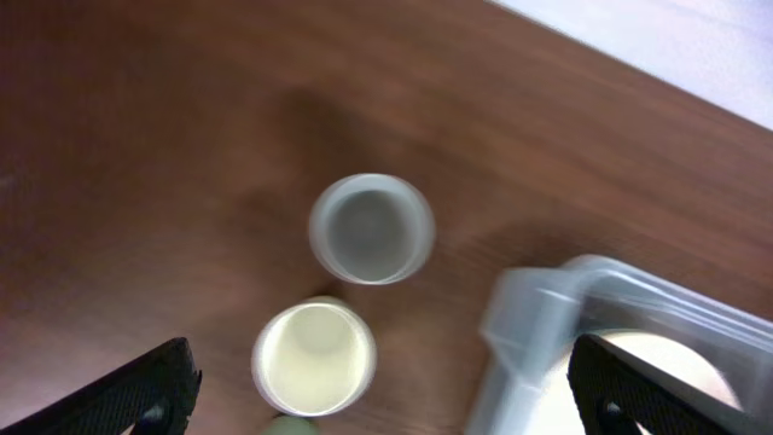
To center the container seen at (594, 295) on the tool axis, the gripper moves 20 centimetres right and 16 centimetres down.
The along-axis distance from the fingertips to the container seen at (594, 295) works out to 23 centimetres.
